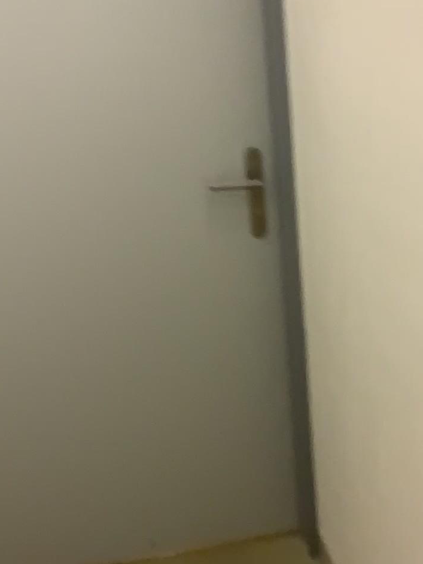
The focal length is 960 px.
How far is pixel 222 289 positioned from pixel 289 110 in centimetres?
52

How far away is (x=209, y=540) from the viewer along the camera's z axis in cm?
265

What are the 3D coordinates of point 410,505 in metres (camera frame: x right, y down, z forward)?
(0.35, 0.39, 1.67)

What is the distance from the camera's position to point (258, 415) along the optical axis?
2.58 meters

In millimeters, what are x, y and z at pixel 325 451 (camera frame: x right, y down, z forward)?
(278, 412, 2348)

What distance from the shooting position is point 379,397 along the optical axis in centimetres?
178

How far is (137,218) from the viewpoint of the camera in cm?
238

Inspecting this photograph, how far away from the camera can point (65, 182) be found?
7.65 feet

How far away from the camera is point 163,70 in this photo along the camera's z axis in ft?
7.50

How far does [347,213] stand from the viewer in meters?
1.85

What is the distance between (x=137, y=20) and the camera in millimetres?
2243

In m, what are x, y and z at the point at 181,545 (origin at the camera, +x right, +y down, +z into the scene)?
(-0.08, 0.71, 2.65)

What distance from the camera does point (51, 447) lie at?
2529 millimetres

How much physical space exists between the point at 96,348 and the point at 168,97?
0.66m
